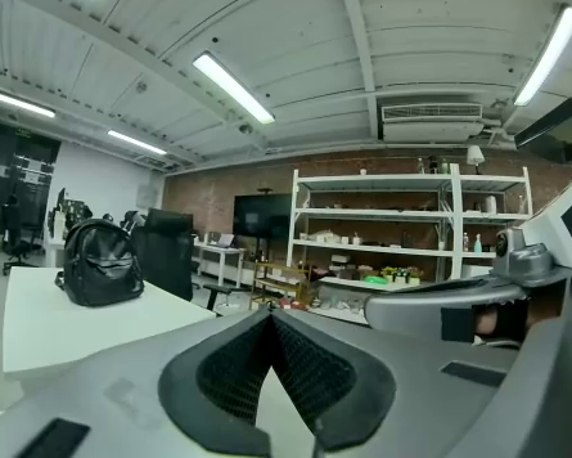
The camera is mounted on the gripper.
| the surface at column 320, row 162 distance from viewpoint | 3.20 metres. |
| the surface at column 205, row 256 camera distance | 4.06 metres. |
| spatial distance the surface at column 306, row 157 to the surface at column 320, row 162 | 0.29 metres. |
